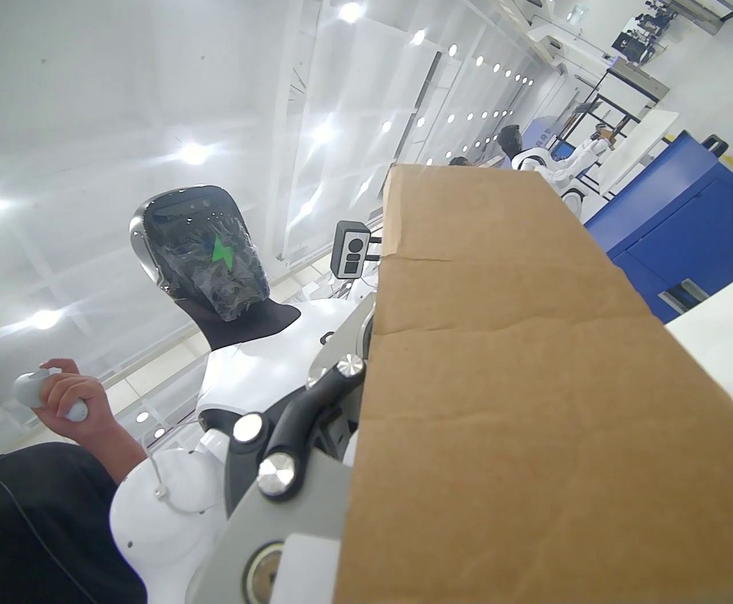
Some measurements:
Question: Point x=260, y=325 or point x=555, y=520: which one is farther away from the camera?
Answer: Point x=260, y=325.

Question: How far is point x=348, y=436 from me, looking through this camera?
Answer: Approx. 8.3 cm.

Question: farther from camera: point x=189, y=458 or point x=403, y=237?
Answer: Point x=189, y=458.

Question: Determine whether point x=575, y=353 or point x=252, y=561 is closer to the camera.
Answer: Point x=252, y=561.

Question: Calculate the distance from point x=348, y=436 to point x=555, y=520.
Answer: Approx. 5.5 cm.

